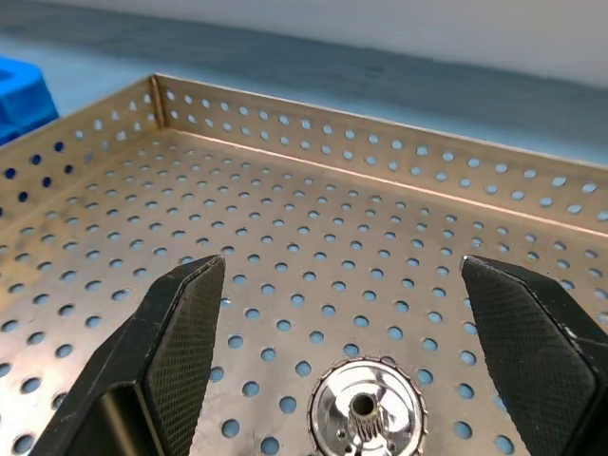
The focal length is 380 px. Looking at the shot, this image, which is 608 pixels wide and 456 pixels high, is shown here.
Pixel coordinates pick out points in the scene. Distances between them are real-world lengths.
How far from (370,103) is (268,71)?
11.4 cm

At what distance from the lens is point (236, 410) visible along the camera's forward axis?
0.437ft

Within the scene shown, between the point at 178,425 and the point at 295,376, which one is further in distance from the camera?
the point at 295,376

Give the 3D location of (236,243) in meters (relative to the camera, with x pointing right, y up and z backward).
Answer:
(-0.033, -0.007, -0.197)

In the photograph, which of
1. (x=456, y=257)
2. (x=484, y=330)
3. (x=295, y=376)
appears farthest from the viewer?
(x=456, y=257)

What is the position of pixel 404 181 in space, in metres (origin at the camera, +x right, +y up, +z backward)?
(0.069, 0.031, -0.242)

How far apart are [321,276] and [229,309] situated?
0.046m

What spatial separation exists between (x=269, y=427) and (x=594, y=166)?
0.206m

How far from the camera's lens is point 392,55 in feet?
1.441

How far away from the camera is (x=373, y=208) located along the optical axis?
0.223 m

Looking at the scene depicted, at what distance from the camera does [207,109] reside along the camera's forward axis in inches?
10.45

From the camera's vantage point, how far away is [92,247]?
0.191m

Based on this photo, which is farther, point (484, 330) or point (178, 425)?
point (484, 330)

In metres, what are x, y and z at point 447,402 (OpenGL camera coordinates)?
(0.056, -0.065, -0.139)

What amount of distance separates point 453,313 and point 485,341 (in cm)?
8.5

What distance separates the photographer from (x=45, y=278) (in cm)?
17.5

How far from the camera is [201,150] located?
10.48 inches

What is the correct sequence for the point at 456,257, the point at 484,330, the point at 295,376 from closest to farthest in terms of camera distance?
the point at 484,330 → the point at 295,376 → the point at 456,257

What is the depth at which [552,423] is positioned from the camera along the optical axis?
65mm

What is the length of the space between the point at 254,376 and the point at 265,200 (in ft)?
0.367

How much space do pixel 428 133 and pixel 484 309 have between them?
0.498ft

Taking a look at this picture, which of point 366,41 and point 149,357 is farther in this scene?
point 366,41

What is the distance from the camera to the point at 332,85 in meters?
0.367
